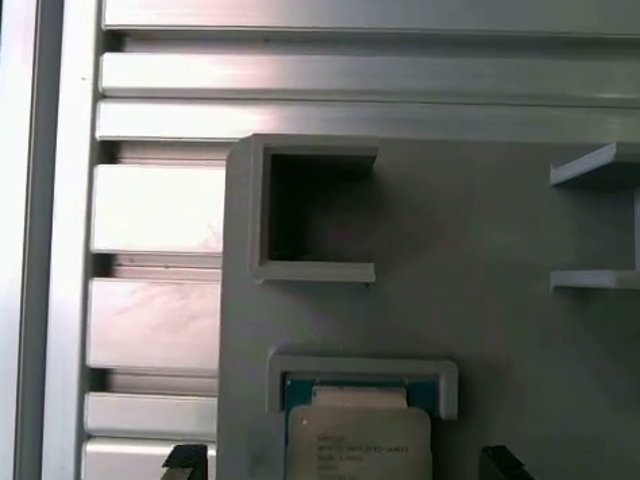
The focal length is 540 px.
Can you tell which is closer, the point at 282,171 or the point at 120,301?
the point at 282,171

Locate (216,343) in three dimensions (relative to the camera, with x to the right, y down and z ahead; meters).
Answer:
(-0.035, 0.035, 0.182)

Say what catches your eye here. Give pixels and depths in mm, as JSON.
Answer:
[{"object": "slatted aluminium table", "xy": [286, 78], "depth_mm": 187}, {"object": "cpu", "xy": [359, 469], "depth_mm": 157}]

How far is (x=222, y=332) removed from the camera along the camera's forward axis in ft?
0.576

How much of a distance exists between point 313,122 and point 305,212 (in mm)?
33

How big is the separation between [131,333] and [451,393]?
0.353ft

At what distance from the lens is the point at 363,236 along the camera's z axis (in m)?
0.177

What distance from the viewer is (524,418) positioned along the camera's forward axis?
0.173 metres

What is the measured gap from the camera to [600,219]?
0.176m

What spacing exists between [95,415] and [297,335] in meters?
0.077

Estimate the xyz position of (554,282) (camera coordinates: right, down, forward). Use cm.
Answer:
(7.5, 1.4, 17.3)

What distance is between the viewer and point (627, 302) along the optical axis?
0.175m

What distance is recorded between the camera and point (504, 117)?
0.185 m

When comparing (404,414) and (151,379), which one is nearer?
(404,414)

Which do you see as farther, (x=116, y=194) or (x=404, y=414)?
(x=116, y=194)

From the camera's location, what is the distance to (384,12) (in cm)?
18.7

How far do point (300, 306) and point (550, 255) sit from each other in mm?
83

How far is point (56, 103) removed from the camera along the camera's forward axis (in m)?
0.189
